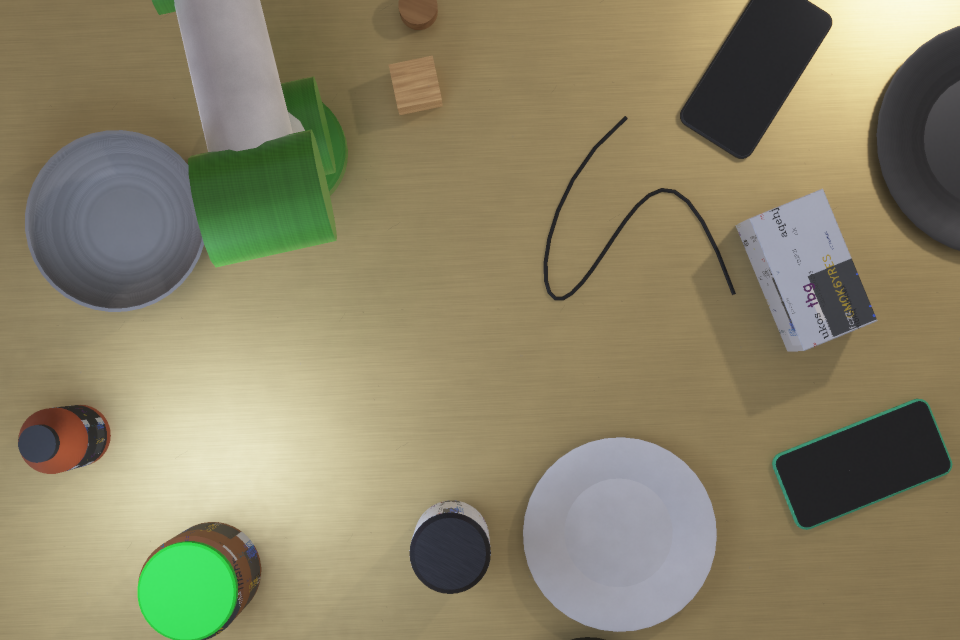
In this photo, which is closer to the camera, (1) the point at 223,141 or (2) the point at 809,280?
(1) the point at 223,141

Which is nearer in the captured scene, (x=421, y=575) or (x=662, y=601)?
(x=421, y=575)

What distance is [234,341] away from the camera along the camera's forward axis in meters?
1.460

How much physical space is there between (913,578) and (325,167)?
63.1 cm

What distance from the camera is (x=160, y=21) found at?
1467 mm

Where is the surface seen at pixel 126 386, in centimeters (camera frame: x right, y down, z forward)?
(-31.2, 5.9, 145.9)

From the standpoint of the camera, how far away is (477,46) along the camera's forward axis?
146.8cm

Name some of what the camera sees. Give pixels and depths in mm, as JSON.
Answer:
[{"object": "bottle", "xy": [63, 438], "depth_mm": 1334}, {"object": "phone", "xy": [862, 464], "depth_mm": 1453}]

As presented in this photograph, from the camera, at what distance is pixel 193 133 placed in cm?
146.4

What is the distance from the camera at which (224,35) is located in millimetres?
1171

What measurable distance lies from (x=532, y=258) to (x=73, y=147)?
1.345 feet

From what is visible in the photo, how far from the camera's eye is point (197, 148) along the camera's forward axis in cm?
146.4

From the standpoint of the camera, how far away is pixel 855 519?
1460 mm

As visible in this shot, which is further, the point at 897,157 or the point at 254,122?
the point at 897,157

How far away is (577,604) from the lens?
1.443 meters

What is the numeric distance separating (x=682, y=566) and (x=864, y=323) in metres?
0.265

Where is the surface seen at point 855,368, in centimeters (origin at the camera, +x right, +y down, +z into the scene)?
(33.3, 4.3, 146.3)

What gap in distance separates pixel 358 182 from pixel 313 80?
0.160 metres
